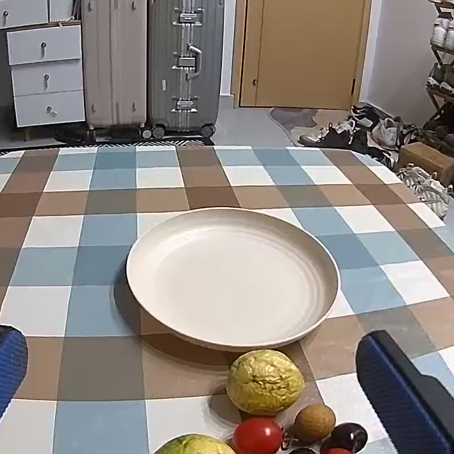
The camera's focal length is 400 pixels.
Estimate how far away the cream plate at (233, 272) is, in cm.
36.8
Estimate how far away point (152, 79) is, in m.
1.797
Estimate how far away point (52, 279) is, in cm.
37.0
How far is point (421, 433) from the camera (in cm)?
6.8
